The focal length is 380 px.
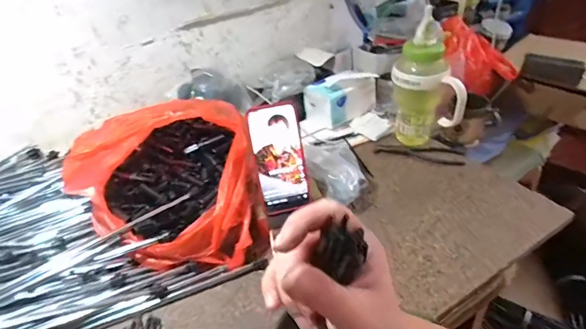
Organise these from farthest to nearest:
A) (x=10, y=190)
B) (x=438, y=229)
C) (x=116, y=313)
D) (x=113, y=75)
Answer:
(x=113, y=75), (x=10, y=190), (x=438, y=229), (x=116, y=313)

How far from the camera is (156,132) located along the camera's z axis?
0.698 metres

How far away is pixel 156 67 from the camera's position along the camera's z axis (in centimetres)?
81.6

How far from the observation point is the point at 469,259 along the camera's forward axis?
57.4 centimetres

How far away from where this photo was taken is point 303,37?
0.989 m

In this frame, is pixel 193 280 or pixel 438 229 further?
pixel 438 229

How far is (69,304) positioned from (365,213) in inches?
18.53

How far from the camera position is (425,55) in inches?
27.54

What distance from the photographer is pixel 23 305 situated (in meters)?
0.500

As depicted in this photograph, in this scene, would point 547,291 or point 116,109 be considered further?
point 547,291

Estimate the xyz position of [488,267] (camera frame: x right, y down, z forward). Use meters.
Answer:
(0.287, 0.151, 0.563)

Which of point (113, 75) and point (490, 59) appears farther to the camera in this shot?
point (490, 59)

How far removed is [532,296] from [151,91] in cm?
126.9

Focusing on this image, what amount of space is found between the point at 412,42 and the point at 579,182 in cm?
104.1

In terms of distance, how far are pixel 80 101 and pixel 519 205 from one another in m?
0.838

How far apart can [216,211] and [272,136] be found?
0.453ft

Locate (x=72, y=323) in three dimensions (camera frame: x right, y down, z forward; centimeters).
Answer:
(-28.4, 20.5, 49.3)

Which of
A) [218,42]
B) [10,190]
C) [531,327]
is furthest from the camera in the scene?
[531,327]

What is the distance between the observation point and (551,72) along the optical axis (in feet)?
2.962

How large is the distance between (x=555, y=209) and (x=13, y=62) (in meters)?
0.979

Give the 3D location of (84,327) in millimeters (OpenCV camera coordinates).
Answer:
(-269, 211, 495)

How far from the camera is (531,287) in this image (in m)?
1.231

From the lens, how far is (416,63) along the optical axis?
0.717 m
